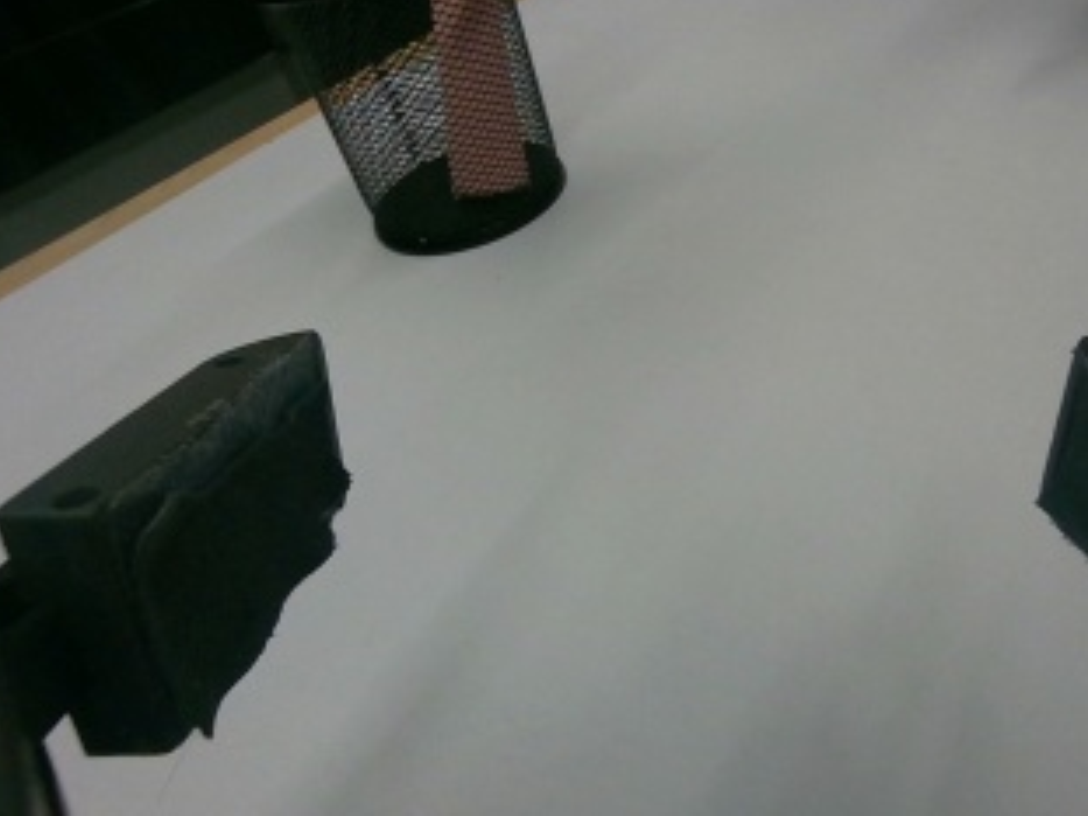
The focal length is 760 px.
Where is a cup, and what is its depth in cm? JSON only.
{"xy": [418, 110], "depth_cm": 26.7}
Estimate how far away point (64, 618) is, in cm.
6.1
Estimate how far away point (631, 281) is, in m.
0.254
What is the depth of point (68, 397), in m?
0.272
